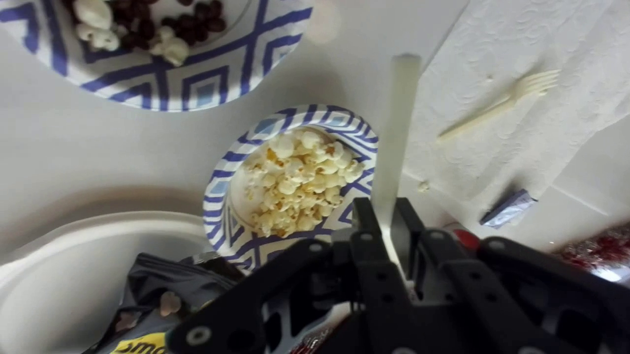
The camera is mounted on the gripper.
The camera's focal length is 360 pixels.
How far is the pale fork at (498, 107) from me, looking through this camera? 15.0 inches.
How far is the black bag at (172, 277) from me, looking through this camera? 9.8 inches.
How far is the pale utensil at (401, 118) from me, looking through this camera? 5.8 inches.
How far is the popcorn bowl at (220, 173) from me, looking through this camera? 9.1 inches.
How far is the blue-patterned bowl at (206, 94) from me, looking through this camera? 7.7 inches.
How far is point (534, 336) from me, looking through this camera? 2.9 inches.
